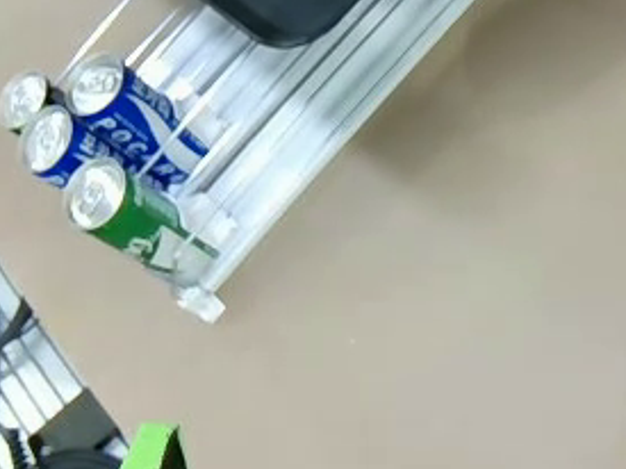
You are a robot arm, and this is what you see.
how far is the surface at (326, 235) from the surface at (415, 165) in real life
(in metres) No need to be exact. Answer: 0.09 metres
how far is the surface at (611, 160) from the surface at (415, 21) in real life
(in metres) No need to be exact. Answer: 0.20 metres
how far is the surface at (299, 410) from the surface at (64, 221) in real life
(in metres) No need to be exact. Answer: 0.30 metres
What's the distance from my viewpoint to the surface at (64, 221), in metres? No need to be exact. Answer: 0.75 metres
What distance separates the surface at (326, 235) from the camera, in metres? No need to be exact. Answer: 0.63 metres
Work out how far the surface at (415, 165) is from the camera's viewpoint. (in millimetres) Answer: 623 millimetres
